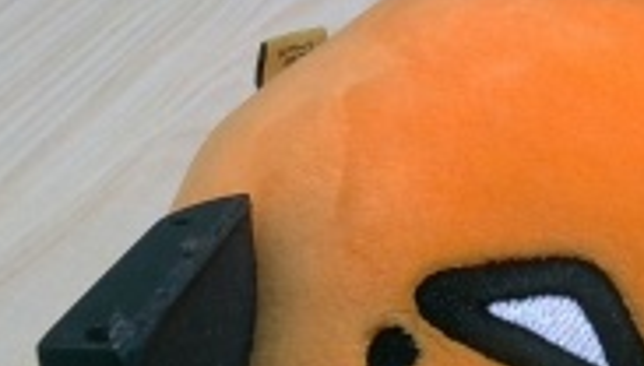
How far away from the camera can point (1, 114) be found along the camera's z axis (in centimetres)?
26.1

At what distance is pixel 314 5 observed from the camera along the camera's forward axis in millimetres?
279

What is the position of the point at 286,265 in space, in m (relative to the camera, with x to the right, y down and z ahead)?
(-0.004, 0.010, 0.094)

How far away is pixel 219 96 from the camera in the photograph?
0.252 meters

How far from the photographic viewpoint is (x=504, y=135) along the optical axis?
8.8cm

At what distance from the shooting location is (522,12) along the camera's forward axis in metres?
0.095

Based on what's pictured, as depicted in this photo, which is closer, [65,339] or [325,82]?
[65,339]

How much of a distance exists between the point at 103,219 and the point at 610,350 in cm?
16.9

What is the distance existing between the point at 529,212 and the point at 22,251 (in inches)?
6.70

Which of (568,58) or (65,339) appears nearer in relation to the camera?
(65,339)

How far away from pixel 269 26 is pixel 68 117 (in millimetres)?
72

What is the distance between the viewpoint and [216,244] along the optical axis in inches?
3.31

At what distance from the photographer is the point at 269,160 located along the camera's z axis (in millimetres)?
99

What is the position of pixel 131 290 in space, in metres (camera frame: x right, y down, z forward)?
(-0.017, 0.010, 0.076)

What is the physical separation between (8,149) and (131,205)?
50 millimetres

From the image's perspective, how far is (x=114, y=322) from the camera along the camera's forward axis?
7.0 cm

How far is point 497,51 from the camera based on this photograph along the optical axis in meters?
0.092

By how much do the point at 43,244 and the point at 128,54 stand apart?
0.263ft

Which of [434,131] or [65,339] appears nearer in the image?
[65,339]

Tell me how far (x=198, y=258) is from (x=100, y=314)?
0.50 inches

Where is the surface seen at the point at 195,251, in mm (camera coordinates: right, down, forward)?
(-13, 7, 82)
